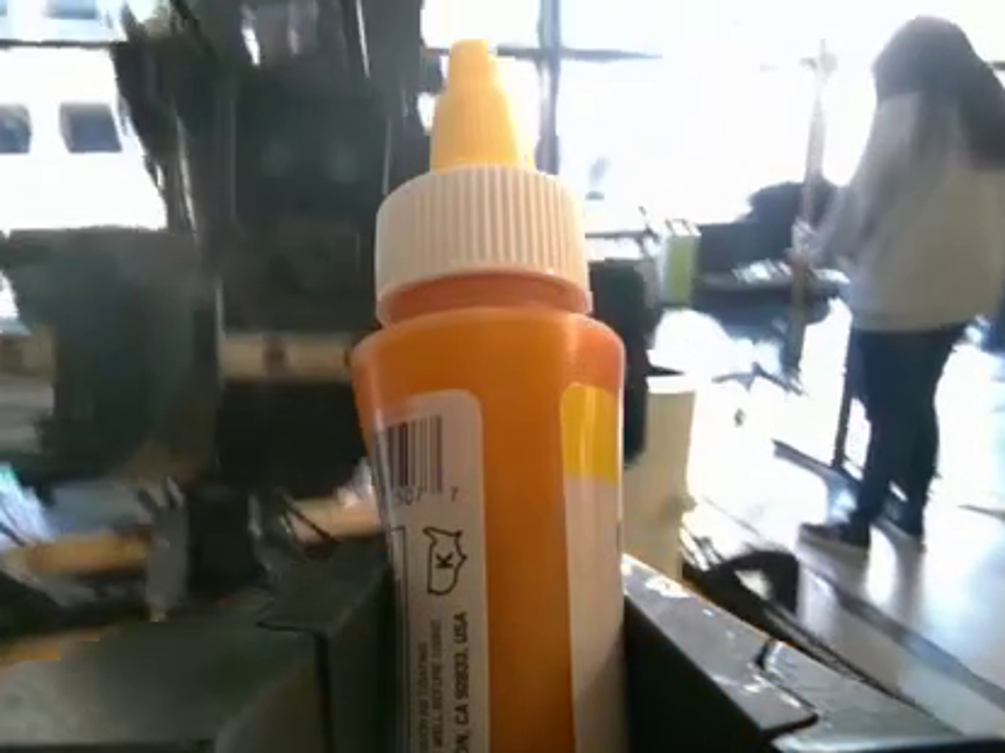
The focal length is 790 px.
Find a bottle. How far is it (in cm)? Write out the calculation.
Position in the image: (496, 535)
Opposite edges: (372, 462), (622, 454)
Span in the image = √((622 - 372)² + (462 - 454)²) = 250 px
True span ≈ 2.7 cm
Distance = focal length · true span / span in the image = 790 · 2.7 / 250 = 8.5 cm
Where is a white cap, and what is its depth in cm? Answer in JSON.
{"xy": [481, 231], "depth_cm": 8.2}
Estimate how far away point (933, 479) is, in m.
2.50
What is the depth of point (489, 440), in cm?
8.0
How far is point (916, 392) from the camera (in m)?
2.30
